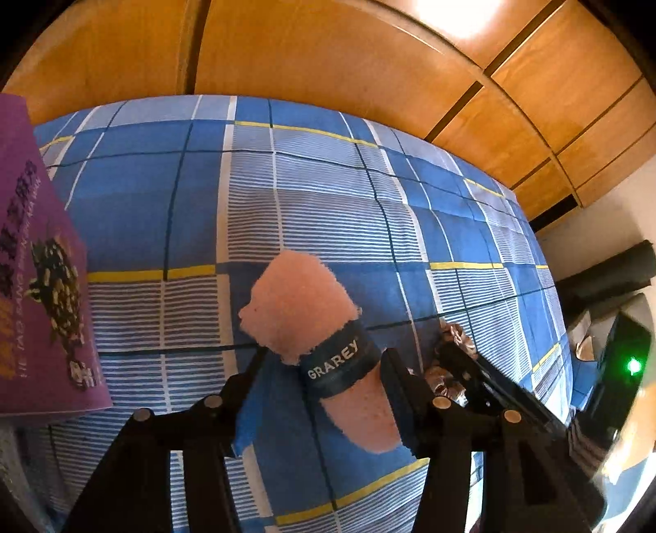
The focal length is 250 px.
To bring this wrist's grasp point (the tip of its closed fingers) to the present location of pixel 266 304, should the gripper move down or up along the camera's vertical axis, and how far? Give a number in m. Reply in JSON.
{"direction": "up", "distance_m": 0.026}

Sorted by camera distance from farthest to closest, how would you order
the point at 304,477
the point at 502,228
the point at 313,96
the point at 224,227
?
the point at 502,228 > the point at 313,96 > the point at 224,227 > the point at 304,477

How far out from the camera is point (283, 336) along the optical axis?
4.95 inches

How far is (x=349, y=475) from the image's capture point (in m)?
0.130

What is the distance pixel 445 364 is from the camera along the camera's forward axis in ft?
0.557

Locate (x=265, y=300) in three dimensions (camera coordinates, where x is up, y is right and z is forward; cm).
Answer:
(-0.7, -3.1, 12.5)

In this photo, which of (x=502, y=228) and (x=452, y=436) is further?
(x=502, y=228)

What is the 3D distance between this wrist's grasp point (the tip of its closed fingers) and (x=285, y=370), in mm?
31

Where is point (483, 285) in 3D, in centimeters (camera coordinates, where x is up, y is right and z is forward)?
(0.1, 18.5, 25.5)

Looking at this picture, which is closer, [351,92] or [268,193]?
[268,193]

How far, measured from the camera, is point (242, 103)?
0.698 feet

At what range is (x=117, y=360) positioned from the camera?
0.339ft

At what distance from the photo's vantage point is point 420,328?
7.59 inches

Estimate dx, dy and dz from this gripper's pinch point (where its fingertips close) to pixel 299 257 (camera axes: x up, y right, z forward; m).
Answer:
(0.050, -0.014, 0.002)

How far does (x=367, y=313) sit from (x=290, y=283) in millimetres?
73

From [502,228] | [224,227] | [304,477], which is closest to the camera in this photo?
[304,477]

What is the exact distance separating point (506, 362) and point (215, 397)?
29.6 cm

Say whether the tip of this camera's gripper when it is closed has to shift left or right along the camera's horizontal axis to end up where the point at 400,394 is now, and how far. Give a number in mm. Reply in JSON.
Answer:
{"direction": "right", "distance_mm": 28}

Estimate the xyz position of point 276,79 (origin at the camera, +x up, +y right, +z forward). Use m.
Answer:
(0.255, -0.062, 0.229)

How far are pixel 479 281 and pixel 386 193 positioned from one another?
0.146 m

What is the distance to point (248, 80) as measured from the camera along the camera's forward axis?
0.722 feet

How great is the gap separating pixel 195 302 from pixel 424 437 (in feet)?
0.444

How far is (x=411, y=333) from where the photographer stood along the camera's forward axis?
0.188 metres

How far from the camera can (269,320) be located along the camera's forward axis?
4.93 inches

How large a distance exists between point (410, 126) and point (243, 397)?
0.431 meters

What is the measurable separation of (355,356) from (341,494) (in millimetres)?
99

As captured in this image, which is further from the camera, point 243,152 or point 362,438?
point 243,152
